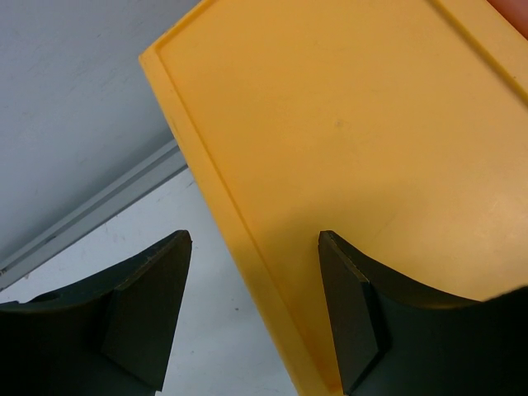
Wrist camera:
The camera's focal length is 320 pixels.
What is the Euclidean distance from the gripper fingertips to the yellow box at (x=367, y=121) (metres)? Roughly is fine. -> 0.08 m
